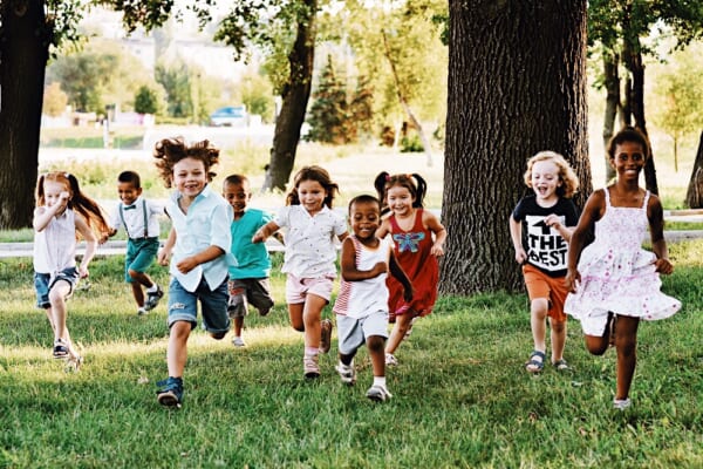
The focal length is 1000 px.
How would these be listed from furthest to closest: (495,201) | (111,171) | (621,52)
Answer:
(111,171), (621,52), (495,201)

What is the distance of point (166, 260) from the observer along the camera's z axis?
6914mm

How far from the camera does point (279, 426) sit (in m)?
5.73

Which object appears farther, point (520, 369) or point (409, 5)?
point (409, 5)

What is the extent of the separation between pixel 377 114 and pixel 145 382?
5803 cm

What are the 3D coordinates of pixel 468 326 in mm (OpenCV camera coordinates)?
(1062, 838, 9109)

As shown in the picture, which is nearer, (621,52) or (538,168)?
(538,168)

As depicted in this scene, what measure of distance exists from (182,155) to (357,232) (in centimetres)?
128

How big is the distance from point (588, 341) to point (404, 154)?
6516cm

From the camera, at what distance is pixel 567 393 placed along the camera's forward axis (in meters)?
6.37

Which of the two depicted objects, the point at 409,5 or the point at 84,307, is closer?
the point at 84,307

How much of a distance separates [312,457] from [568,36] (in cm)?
649

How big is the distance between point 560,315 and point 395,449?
255 centimetres

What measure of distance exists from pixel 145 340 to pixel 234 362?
1.49 m

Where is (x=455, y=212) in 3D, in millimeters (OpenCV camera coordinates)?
(1094, -229, 10547)

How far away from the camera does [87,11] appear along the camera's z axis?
1919 centimetres

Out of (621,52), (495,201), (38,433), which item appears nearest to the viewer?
(38,433)

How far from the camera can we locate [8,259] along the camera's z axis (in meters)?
14.6

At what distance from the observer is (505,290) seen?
33.7 ft

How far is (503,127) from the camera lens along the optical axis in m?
10.2

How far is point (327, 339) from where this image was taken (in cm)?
804

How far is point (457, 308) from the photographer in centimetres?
996

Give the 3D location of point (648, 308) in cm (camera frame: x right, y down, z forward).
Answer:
(172, 43, 578)
